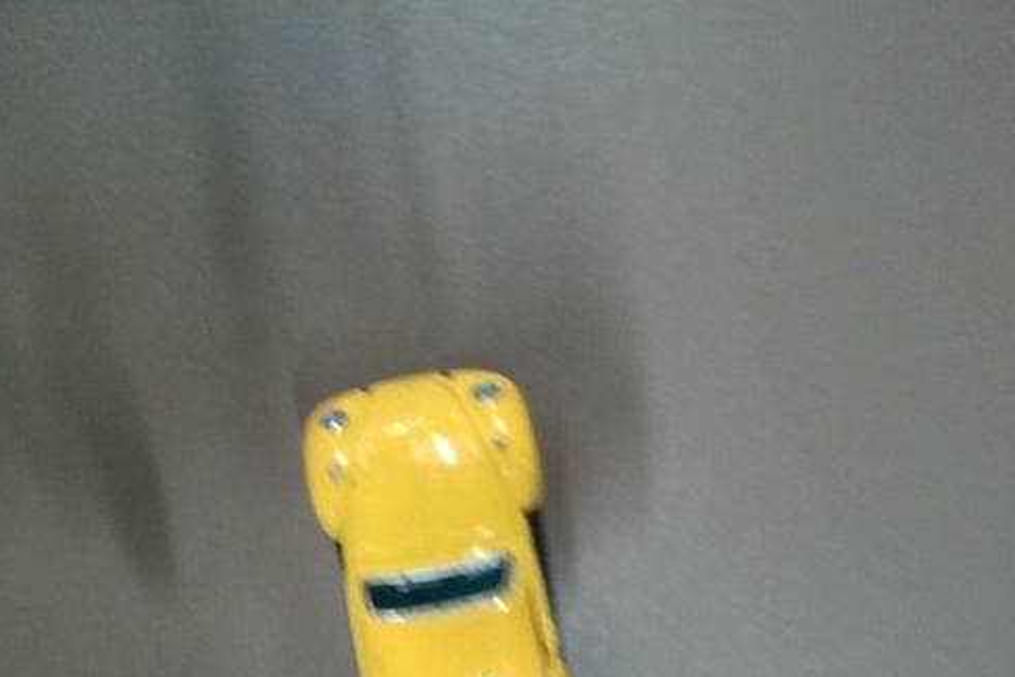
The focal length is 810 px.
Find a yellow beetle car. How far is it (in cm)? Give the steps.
Location: (422, 465)
Edges: (351, 626), (547, 587)
Size in the image = sqrt((547 - 351)**2 + (626 - 587)**2) = 200 px
Physical size ~ 4.0 cm
Depth = focal length * physical size / size in the image = 810 * 4.0 / 200 = 16.2 cm
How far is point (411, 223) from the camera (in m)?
0.169
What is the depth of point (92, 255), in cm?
16.9
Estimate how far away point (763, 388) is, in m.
0.178
